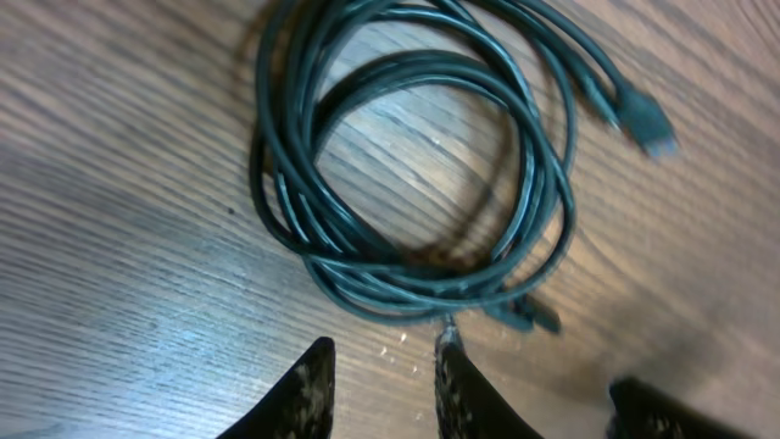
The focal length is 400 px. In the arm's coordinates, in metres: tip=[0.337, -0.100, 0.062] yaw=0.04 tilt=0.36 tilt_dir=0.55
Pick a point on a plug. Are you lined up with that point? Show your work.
Plug: at (646, 122)
Going straight down, the gripper lands at: (338, 265)
Error right in the picture: about 0.148 m
Error up in the picture: about 0.053 m
Picture right, in the arm's axes = (cos(yaw), sin(yaw)) = (cos(0.04), sin(0.04)) = (0.999, 0.040)
Picture up, in the arm's axes = (-sin(yaw), cos(yaw)) = (-0.040, 0.999)
Move = error right * picture right + error up * picture up = 0.148 * (0.999, 0.040) + 0.053 * (-0.040, 0.999) = (0.146, 0.059) m
Goal = tip + move = (0.337, -0.100) + (0.146, 0.059) = (0.483, -0.041) m
Distance to move = sqrt(0.146^2 + 0.059^2) = 0.157 m
Lined up (within 0.02 m)? 0.157 >= 0.02, so no
